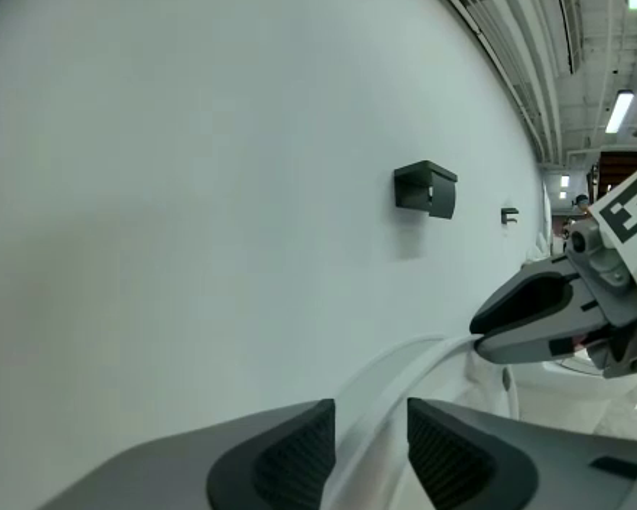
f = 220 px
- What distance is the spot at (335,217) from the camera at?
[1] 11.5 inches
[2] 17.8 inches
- [2]
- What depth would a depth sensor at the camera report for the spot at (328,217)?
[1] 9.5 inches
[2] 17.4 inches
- [2]
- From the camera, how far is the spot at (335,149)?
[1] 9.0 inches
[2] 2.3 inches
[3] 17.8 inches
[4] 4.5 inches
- [3]
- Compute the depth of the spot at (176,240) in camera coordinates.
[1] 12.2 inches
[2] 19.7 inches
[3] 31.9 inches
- [1]
